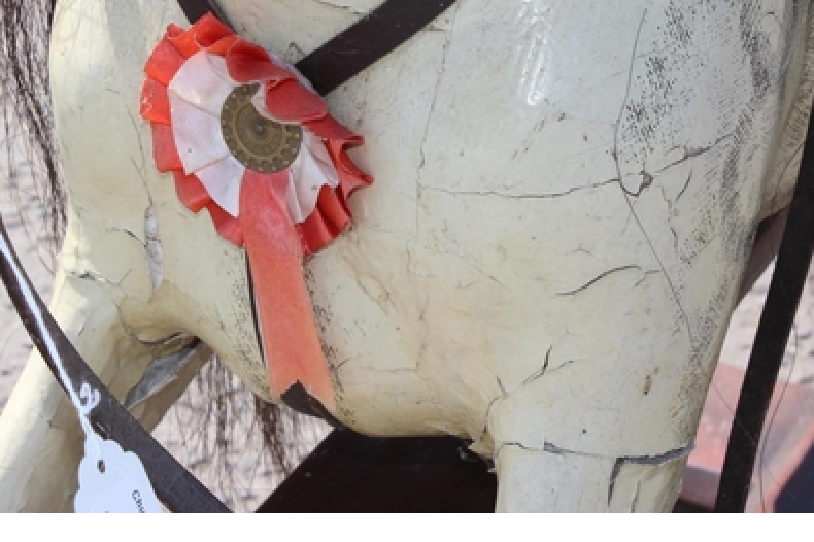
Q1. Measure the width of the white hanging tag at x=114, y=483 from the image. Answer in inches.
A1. ~1.2 in

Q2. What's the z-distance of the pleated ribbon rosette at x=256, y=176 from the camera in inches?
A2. ~26.3 in

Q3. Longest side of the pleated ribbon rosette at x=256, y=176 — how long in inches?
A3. ~4.7 in

